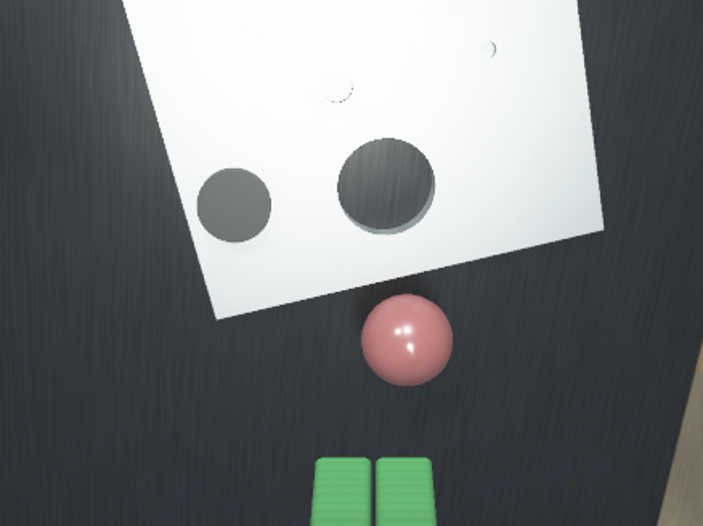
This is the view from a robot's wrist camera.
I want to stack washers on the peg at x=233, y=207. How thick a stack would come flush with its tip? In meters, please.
about 0.007 m
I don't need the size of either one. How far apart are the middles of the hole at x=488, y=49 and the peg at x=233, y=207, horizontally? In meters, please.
about 0.130 m
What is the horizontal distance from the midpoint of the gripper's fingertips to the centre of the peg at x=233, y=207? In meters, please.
about 0.037 m
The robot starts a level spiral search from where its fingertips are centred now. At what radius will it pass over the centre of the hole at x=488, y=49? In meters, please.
about 0.097 m
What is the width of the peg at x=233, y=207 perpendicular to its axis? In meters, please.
about 0.032 m
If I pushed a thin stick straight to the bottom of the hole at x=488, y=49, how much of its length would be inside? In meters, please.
about 0.005 m
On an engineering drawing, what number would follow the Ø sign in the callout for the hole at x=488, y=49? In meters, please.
about 0.007 m
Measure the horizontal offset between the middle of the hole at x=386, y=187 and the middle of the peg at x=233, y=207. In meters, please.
about 0.068 m
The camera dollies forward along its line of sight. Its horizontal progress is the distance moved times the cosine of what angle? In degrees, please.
about 72°
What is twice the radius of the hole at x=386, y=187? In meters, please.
about 0.045 m
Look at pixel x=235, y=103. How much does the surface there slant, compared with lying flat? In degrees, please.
about 0°
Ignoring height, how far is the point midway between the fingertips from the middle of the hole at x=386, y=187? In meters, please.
about 0.031 m
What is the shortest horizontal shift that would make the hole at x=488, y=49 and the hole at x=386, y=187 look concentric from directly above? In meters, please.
about 0.075 m
